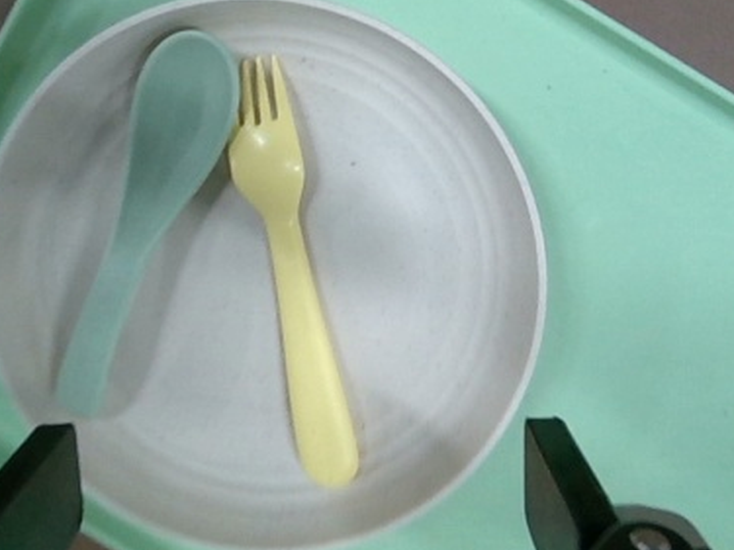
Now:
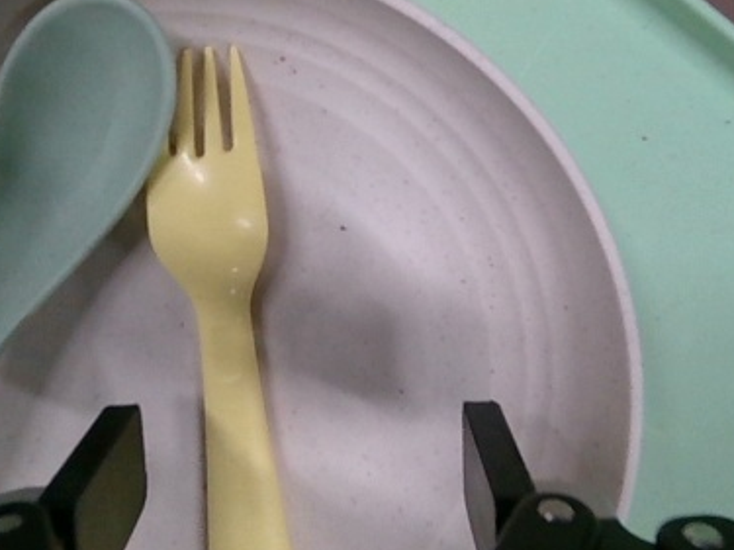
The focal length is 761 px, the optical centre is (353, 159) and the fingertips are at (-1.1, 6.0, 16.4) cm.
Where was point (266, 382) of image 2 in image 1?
[313, 265]
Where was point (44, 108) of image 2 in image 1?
[163, 106]
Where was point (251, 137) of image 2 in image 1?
[289, 111]
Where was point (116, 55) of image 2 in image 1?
[202, 69]
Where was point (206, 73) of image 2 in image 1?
[258, 73]
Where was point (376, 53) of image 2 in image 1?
[361, 50]
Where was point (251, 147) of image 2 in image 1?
[289, 117]
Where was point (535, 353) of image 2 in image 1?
[485, 234]
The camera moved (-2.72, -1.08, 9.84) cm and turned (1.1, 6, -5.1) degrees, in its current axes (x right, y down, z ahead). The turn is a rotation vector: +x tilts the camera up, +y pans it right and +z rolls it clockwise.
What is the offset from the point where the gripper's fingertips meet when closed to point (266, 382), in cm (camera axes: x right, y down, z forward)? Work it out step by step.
Same point in image 1: (313, 265)
Lens distortion: small
Without the rotation = (313, 265) rotated by (-1.1, -6, 5.1) degrees = (222, 274)
Parallax in y = 274 − 382 = -108 px
Pixels from centre = 274 − 159 = 115 px
Depth = (focal length × move down − pixels from centre × move ahead) / parallax = (761 × (-1.08) − 115 × 9.84) / (-108) = (-821.88 − 1131.6) / (-108) = -1953.48 / (-108) = 18.1 cm
Right of the camera = (x − centre x) × depth / focal length = (266 − 353) × 18.1 / 761 = -2.1 cm
Down from the camera = (y − centre y) × depth / focal length = (382 − 159) × 18.1 / 761 = 5.3 cm
From the fingertips = (right, down, depth) − fingertips = (-2.1, 5.3, 18.1) − (-1.1, 6.0, 16.4) = (-1.0, -0.7, 1.7) cm
If I closed now, would that point be between the fingertips? no
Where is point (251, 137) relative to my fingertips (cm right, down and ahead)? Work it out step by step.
Same point in image 1: (289, 111)
Lens distortion: small
Without the rotation = (289, 111) rotated by (-1.1, -6, 5.1) degrees = (212, 116)
Parallax in x = 212 − 251 = -39 px
Pixels from centre = 212 − 353 = -141 px
Depth = (focal length × move right − pixels from centre × move ahead) / parallax = (761 × (-2.72) − (-141) × 9.84) / (-39) = (-2069.92 − (-1387.44)) / (-39) = -682.48 / (-39) = 17.5 cm
Right of the camera = (x − centre x) × depth / focal length = (251 − 353) × 17.5 / 761 = -2.3 cm
Down from the camera = (y − centre y) × depth / focal length = (137 − 159) × 17.5 / 761 = -0.5 cm
From the fingertips = (right, down, depth) − fingertips = (-2.3, -0.5, 17.5) − (-1.1, 6.0, 16.4) = (-1.2, -6.5, 1.1) cm
If I closed now, would that point be between the fingertips? no
